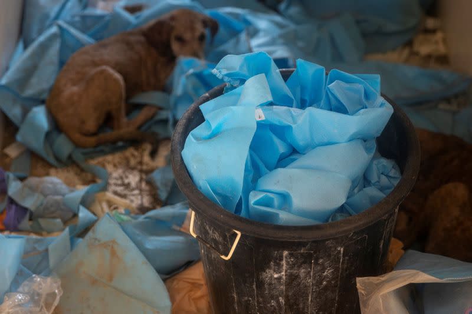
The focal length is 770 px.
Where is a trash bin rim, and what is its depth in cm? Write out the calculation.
Pixel: (284, 230)
Opposite edges: (176, 180), (406, 194)
Size in pixels = √((406 - 176)² + (194 - 180)²) = 230 px
Real size ≈ 38.4 cm
Depth = focal length · real size / size in pixels = 770 · 38.4 / 230 = 128.6 cm
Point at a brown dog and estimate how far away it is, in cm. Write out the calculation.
Pixel: (123, 76)
Opposite edges: (59, 126), (203, 15)
Size in pixels = √((203 - 59)² + (126 - 15)²) = 182 px
Real size ≈ 50.0 cm
Depth = focal length · real size / size in pixels = 770 · 50.0 / 182 = 211.5 cm
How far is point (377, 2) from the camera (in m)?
2.357
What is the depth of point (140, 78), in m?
2.191
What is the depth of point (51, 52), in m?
2.133
